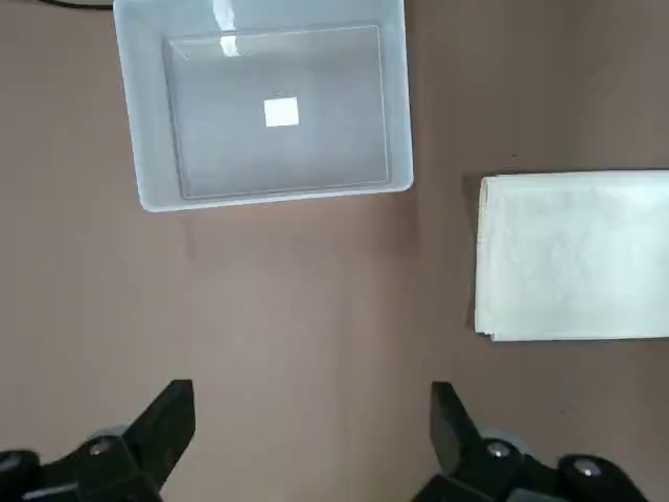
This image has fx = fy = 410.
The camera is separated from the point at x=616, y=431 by 0.62 m.
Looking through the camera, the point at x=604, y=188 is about 0.57 m away.
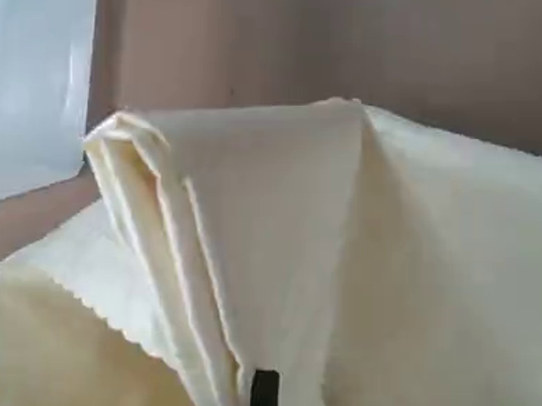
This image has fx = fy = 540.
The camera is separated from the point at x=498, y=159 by 0.23 m.
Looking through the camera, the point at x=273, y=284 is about 0.15 m away.
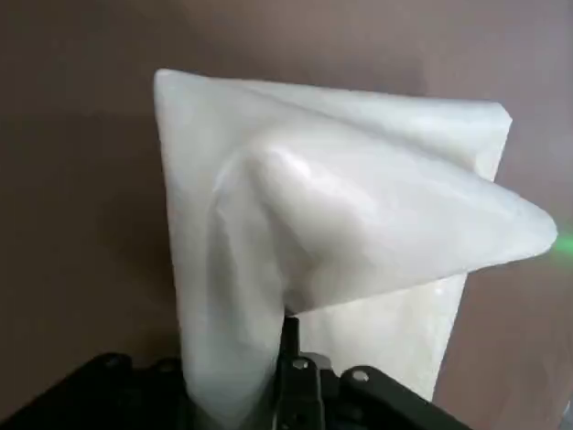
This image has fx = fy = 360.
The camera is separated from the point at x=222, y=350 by 0.11 m.
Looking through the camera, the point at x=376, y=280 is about 0.15 m away.
